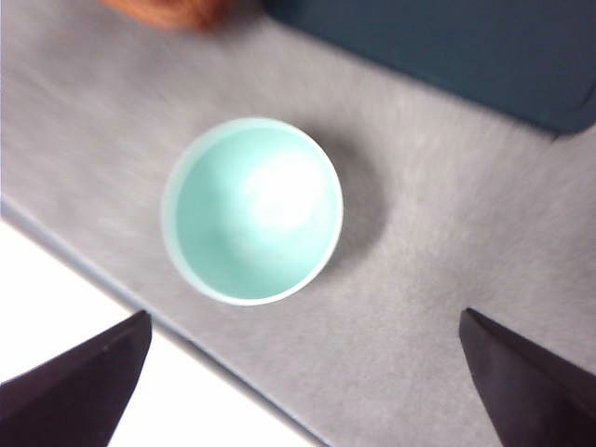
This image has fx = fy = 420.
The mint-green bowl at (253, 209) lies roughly 8.4 inches from the fingertips.
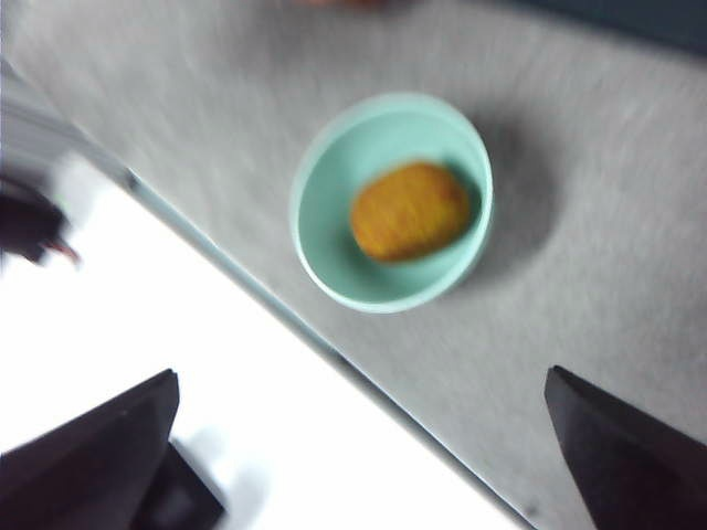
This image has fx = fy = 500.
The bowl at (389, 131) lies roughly 8.3 inches from the fingertips.
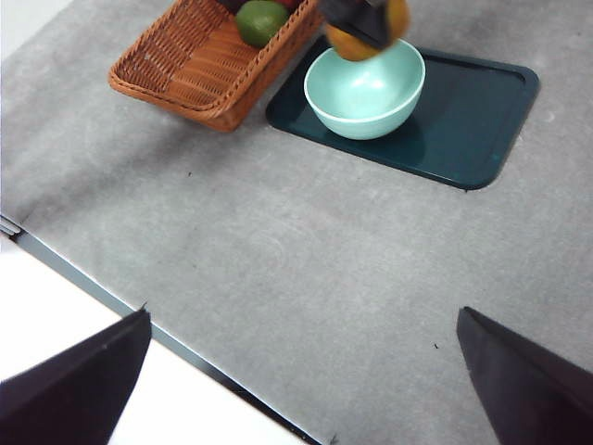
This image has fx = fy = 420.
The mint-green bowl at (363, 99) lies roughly 15.3 inches from the fingertips.
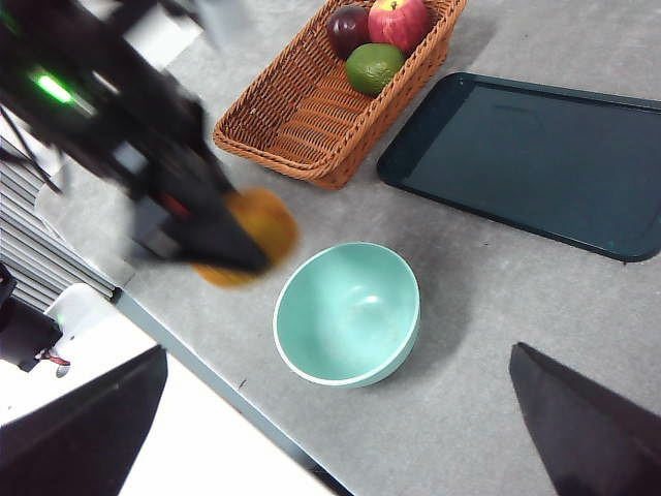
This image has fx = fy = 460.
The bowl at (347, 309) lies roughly 11.6 inches from the fingertips.
